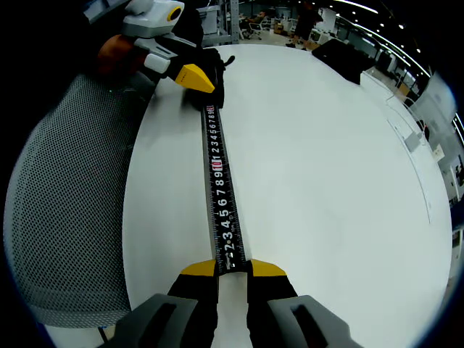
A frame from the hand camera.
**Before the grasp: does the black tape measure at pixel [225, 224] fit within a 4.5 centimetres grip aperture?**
Yes

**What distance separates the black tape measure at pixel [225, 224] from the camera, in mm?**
120 millimetres

